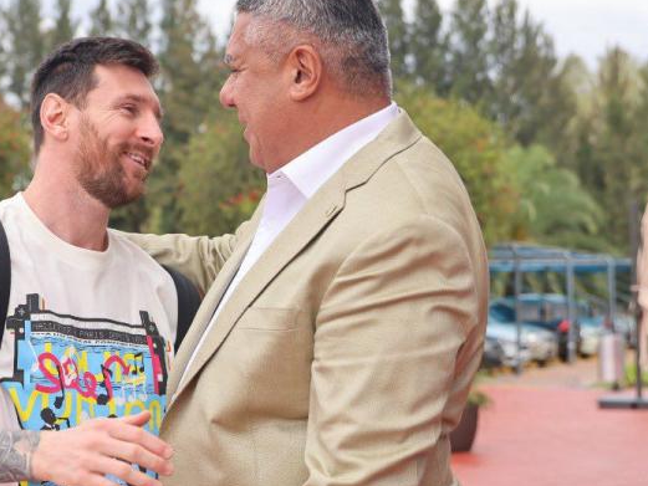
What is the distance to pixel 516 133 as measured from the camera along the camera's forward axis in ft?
171

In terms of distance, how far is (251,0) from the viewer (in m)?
2.03

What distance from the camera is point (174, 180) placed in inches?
1642

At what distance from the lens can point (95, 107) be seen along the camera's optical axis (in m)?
2.47

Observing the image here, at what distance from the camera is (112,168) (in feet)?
8.07

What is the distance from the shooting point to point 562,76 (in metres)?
53.0

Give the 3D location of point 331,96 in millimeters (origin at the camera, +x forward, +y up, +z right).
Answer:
(2015, 213, 11)

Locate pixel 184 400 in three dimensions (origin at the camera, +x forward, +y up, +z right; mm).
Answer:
(1981, -226, -199)

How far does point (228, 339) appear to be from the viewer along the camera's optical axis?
6.33ft

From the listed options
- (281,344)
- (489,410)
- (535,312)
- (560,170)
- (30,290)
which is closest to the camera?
(281,344)

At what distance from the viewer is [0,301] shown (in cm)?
231

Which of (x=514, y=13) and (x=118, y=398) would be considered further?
(x=514, y=13)

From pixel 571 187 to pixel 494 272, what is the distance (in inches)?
556

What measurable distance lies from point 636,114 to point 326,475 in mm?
45155

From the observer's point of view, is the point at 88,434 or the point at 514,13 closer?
the point at 88,434

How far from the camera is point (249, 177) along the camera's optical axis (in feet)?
89.9

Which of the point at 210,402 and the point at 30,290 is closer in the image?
the point at 210,402

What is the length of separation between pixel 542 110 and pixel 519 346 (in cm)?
2816

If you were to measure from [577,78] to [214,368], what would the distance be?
67818mm

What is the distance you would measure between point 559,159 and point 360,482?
49021 mm

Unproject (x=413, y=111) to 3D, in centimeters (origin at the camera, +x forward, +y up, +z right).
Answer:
(2657, 252, 171)

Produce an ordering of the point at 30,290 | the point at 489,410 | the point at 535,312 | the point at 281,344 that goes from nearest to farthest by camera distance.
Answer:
1. the point at 281,344
2. the point at 30,290
3. the point at 489,410
4. the point at 535,312

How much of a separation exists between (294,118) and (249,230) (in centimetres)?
40
